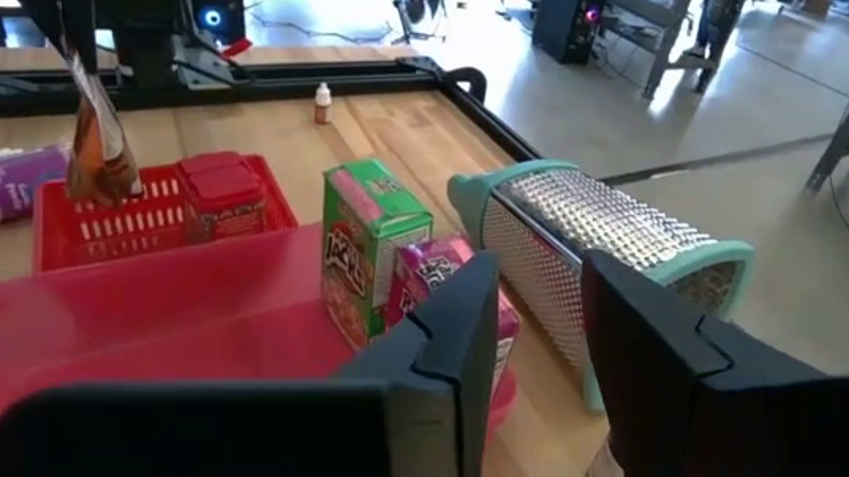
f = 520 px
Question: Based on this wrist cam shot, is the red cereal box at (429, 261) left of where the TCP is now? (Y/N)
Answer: Y

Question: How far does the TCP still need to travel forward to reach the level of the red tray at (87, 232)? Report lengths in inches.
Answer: 9.9 inches

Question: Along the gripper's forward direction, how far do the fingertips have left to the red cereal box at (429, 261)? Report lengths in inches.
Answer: 5.8 inches

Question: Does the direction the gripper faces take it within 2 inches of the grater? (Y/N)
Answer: N

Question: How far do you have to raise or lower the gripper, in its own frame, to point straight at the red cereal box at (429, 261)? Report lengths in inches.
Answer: 3.0 inches down

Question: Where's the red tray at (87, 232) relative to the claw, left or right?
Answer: left

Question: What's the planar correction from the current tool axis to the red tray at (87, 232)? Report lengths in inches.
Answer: 12.8 inches left, 4.4 inches down

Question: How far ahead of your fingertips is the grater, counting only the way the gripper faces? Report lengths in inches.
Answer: 10.7 inches

